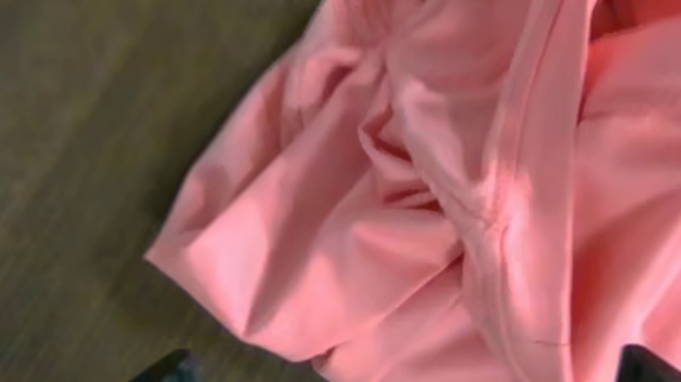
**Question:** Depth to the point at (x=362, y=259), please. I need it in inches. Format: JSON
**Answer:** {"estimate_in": 6.5}

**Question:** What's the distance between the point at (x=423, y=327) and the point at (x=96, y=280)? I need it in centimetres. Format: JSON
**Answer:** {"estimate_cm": 11.1}

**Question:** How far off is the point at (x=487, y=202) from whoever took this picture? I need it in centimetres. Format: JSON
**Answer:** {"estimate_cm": 13.2}

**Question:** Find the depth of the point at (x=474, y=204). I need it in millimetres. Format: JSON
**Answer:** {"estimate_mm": 134}

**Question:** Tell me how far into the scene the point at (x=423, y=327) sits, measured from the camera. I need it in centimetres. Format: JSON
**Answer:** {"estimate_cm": 16.9}

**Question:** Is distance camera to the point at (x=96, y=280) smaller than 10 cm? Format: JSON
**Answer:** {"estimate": false}

